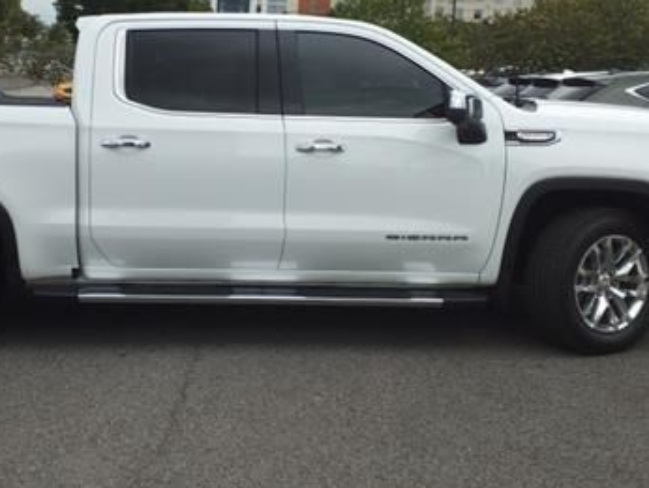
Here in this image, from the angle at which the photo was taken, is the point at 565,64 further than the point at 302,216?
Yes

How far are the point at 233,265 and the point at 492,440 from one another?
5.70 ft

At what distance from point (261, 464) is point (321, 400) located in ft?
2.72

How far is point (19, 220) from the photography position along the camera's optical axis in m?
5.15

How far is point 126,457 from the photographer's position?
403cm

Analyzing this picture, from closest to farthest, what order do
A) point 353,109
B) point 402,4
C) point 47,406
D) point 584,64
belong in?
point 47,406 < point 353,109 < point 402,4 < point 584,64

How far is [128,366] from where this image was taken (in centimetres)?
519

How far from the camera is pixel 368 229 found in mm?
5377

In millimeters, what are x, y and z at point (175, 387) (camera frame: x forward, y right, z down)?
(4898, -756, 727)

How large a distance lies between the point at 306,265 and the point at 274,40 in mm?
1276

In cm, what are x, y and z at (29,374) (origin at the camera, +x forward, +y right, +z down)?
(501, -155, 69)

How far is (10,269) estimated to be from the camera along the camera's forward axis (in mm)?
5242

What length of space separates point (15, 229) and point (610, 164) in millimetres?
3277

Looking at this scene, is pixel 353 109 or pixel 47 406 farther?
pixel 353 109

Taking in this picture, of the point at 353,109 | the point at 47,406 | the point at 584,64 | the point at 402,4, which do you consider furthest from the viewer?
the point at 584,64

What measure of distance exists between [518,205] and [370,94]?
3.32ft

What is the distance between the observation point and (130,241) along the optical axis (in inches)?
207

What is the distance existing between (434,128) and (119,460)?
2.53 meters

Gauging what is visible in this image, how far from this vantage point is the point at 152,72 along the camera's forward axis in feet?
17.5

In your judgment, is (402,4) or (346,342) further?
(402,4)

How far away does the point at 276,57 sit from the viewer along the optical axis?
5.41 meters

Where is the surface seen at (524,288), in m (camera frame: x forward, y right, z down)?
(5.70, 1.12, 0.25)

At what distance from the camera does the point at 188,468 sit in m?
3.95
